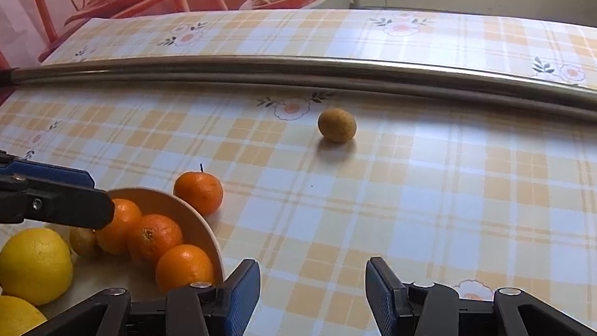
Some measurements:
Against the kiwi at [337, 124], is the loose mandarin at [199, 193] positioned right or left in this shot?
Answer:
left
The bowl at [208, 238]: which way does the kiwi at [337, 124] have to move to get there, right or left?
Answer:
left
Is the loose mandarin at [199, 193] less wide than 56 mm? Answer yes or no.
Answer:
yes
